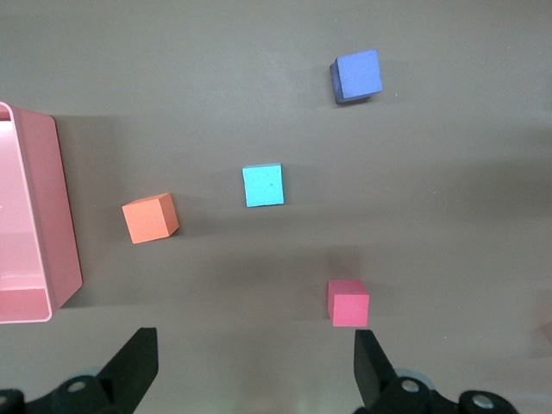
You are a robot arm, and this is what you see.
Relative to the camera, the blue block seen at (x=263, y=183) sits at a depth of 0.510 m.
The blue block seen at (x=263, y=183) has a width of 0.056 m.
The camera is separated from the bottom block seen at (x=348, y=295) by 0.551 m.
